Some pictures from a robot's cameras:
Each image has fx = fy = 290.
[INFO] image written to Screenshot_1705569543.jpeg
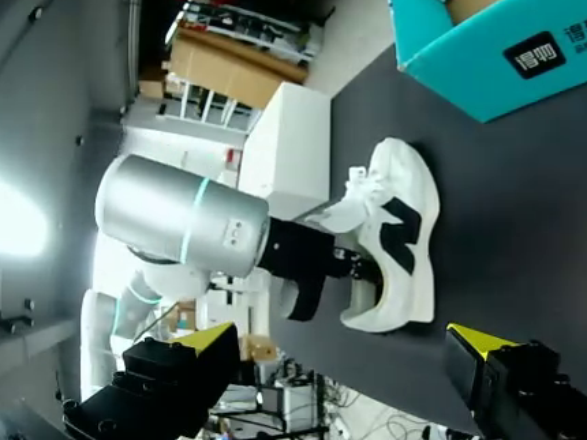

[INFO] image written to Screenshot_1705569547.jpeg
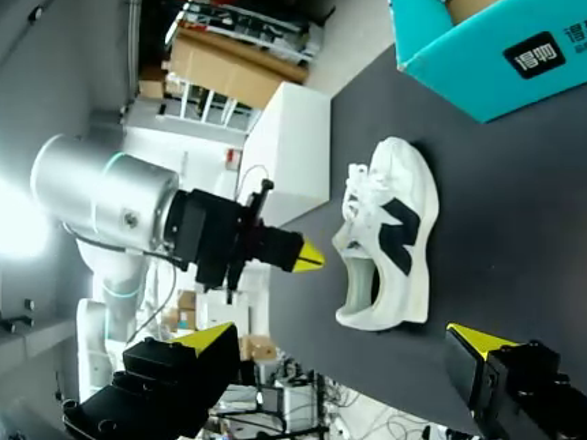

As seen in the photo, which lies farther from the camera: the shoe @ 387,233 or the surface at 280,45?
the surface at 280,45
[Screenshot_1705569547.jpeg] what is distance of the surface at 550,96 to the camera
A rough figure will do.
21 cm
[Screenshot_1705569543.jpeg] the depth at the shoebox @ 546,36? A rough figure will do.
14 cm
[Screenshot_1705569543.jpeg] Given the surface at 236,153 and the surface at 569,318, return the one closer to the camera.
the surface at 569,318
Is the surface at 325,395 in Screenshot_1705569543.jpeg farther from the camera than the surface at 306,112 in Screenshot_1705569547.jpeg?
yes
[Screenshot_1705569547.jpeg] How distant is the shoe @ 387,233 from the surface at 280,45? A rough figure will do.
349 cm
